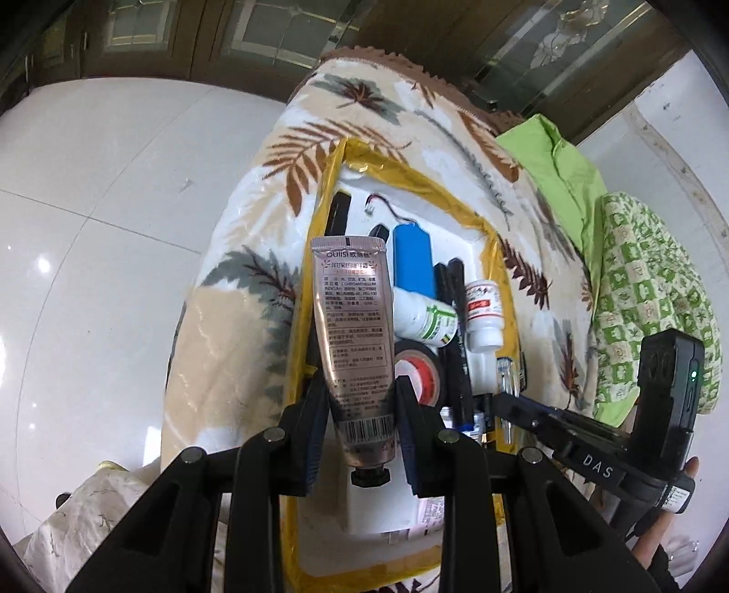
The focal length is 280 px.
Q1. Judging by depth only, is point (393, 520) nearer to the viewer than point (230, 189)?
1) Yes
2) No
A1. 1)

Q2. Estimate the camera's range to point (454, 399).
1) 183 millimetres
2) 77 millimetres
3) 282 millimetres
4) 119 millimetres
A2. 1)

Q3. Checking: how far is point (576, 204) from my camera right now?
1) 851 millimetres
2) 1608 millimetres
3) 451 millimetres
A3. 3)

